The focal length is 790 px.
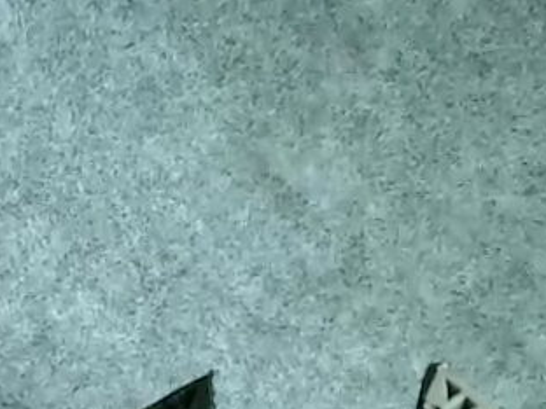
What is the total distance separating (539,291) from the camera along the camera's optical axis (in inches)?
7.76

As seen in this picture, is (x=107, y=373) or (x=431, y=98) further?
(x=431, y=98)

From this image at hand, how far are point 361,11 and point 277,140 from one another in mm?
36

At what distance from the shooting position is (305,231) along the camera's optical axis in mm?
181

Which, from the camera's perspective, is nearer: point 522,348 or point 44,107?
point 44,107

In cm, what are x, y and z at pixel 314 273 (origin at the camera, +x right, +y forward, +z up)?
(0.9, 18.1, -1.6)

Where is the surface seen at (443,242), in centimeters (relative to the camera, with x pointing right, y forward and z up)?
(4.1, 19.1, -0.9)

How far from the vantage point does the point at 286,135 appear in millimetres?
182

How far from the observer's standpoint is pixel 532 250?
197mm

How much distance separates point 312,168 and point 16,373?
79mm

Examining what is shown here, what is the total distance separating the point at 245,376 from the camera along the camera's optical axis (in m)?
0.175

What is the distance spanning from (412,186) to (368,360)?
0.043 meters

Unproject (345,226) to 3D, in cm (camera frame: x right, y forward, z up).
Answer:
(1.7, 18.4, -0.5)

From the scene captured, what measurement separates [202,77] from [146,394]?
7.1 cm

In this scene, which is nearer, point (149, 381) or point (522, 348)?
point (149, 381)

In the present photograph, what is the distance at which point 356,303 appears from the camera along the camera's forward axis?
183mm

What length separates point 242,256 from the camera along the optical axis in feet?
0.581

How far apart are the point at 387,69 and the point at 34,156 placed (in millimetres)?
83

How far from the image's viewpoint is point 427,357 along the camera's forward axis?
0.616 feet

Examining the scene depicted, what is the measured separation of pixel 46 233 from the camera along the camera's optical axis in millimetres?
166

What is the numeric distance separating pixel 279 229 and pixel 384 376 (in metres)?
0.043
